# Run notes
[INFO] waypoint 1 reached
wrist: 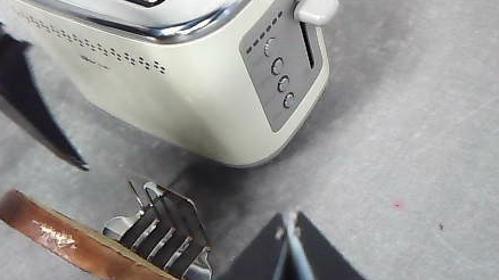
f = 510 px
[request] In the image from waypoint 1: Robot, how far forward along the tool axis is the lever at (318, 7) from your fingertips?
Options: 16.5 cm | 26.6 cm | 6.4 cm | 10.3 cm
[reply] 26.6 cm
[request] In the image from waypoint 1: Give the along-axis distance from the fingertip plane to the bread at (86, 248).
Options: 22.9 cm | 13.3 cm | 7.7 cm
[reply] 13.3 cm
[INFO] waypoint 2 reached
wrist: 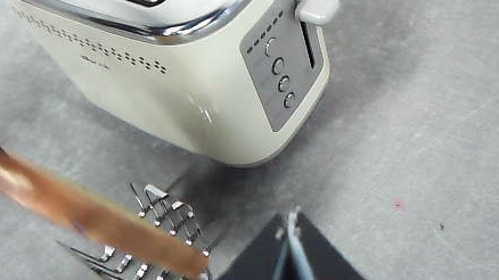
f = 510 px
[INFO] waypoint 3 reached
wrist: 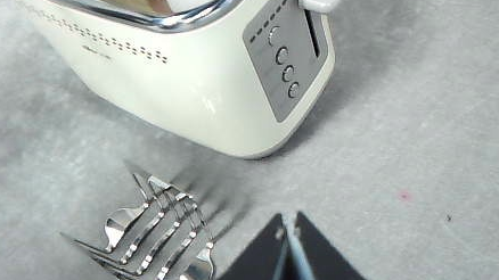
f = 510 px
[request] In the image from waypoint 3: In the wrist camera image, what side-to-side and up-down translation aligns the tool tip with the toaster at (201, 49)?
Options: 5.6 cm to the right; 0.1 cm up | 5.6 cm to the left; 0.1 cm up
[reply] 5.6 cm to the left; 0.1 cm up
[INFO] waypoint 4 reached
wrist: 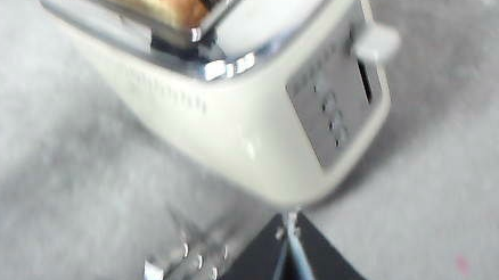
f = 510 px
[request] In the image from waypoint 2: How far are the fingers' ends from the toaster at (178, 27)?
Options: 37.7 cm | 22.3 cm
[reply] 22.3 cm
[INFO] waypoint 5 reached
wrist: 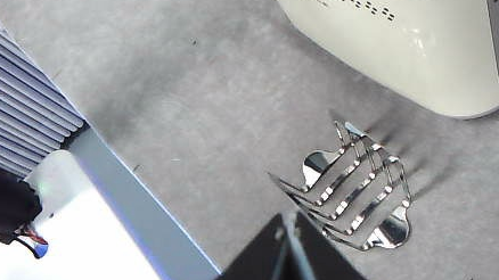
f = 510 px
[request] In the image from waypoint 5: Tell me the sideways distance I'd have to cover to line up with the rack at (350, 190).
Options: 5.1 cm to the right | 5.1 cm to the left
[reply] 5.1 cm to the right
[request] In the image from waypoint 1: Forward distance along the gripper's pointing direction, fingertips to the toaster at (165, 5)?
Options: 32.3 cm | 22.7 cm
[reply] 22.7 cm
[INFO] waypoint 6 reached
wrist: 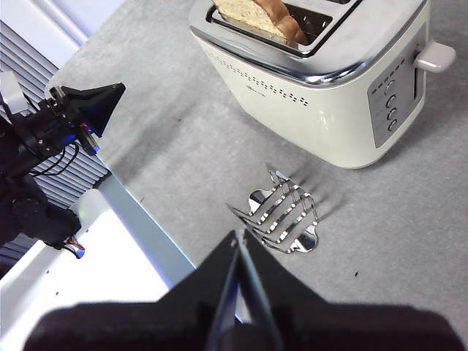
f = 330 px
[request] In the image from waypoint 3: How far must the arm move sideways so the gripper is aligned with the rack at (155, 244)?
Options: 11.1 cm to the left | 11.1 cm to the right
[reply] 11.1 cm to the left
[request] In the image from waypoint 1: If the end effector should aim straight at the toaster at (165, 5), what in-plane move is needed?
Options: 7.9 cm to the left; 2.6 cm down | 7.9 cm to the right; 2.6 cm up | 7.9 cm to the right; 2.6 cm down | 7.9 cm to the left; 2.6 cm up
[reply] 7.9 cm to the left; 2.6 cm up
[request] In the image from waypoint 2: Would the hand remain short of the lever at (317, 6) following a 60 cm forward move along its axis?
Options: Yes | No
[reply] No
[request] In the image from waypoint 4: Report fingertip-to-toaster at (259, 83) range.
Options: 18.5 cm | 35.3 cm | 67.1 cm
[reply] 18.5 cm
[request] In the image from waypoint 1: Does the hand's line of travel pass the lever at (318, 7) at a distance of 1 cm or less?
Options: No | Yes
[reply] No
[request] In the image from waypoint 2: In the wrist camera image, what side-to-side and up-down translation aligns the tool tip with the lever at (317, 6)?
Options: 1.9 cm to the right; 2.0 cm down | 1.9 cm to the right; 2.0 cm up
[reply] 1.9 cm to the right; 2.0 cm up
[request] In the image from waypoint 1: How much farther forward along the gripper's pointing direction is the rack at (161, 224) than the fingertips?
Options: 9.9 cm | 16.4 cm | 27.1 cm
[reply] 27.1 cm
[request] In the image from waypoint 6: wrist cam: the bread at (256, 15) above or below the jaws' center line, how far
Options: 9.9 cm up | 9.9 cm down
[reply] 9.9 cm up
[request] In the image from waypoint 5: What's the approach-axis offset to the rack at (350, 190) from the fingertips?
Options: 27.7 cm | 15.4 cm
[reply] 27.7 cm
